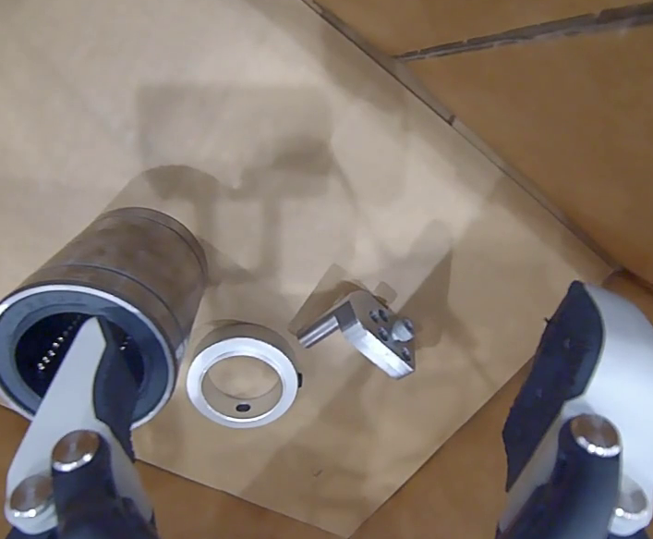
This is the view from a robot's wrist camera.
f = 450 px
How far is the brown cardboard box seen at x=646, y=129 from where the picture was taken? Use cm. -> 7.2 centimeters
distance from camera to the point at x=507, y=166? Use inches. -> 7.1 inches
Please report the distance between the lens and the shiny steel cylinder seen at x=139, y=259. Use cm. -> 13.6 centimeters
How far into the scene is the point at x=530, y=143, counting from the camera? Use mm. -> 133 millimeters
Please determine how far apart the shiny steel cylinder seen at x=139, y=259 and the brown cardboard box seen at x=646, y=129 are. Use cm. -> 13.1 centimeters
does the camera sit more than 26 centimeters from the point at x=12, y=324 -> nope
